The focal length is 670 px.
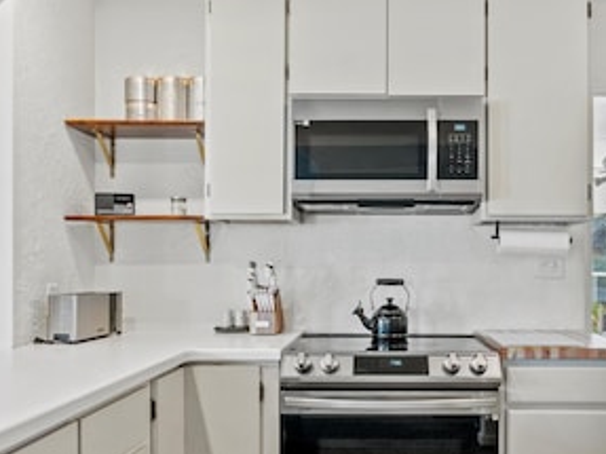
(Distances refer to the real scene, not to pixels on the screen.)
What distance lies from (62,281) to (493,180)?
1.81 meters

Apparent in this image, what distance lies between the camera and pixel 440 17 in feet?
8.95

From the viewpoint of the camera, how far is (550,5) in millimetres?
2680

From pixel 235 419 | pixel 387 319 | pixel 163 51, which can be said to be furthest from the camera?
pixel 163 51

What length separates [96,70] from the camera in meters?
3.30

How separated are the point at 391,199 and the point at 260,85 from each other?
70cm

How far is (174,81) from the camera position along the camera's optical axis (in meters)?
2.99

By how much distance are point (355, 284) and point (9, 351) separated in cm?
141

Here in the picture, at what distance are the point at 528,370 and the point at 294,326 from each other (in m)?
1.15

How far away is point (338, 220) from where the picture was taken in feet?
10.1

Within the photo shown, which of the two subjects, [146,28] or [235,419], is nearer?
[235,419]

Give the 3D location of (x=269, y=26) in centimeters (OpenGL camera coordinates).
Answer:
(-12, 80, -281)

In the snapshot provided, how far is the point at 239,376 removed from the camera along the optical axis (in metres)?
2.35

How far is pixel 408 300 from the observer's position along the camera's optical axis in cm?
302

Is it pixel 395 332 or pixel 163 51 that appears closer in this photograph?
pixel 395 332

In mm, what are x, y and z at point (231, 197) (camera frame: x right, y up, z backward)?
(-279, 114, -2798)

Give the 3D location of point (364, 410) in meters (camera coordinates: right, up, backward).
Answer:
(0.22, -0.64, -2.26)

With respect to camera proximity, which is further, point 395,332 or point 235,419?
point 395,332

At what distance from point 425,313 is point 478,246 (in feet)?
1.30

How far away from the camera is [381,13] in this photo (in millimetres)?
2756

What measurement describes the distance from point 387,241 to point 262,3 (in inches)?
44.7

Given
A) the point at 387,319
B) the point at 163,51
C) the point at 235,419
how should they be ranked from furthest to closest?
1. the point at 163,51
2. the point at 387,319
3. the point at 235,419

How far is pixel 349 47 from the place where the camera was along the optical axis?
2.76 meters
